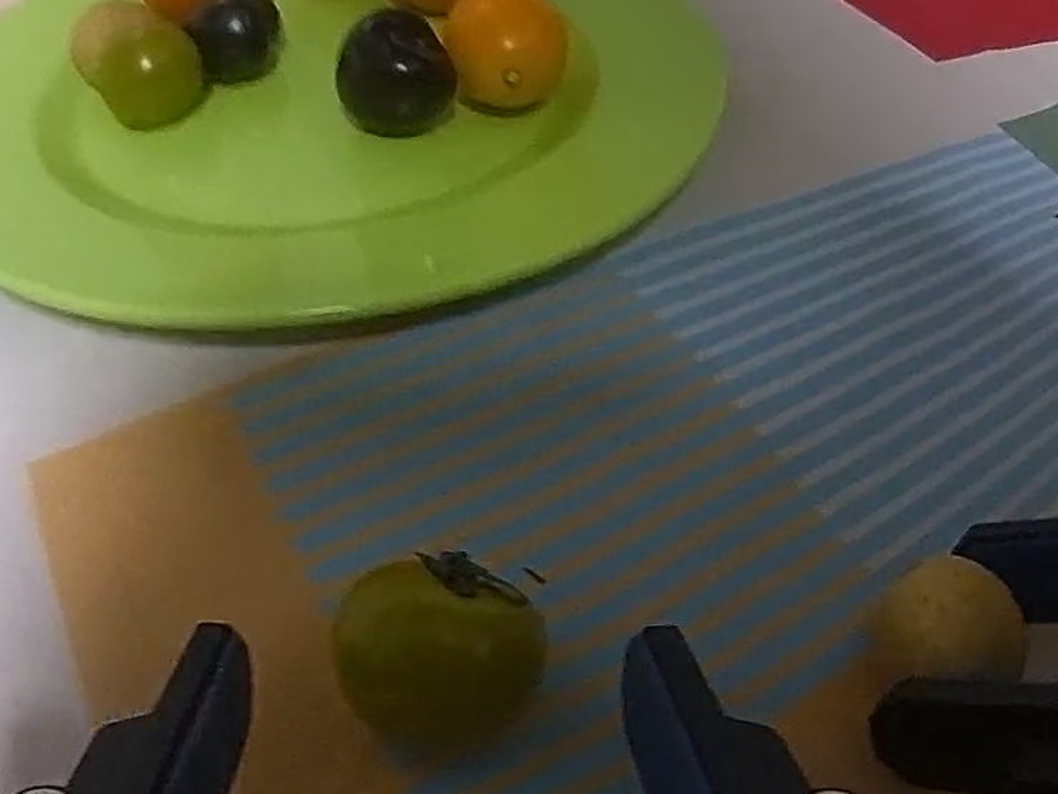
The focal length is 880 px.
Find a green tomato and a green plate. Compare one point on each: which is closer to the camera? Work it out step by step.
Green tomato: pixel (441, 653), depth ~ 10.9 cm
Green plate: pixel (250, 214), depth ~ 19.1 cm
Compare the depths: 10.9 < 19.1
Closer: green tomato
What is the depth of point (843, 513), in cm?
14.7
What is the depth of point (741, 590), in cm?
13.8
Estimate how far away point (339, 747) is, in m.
0.12
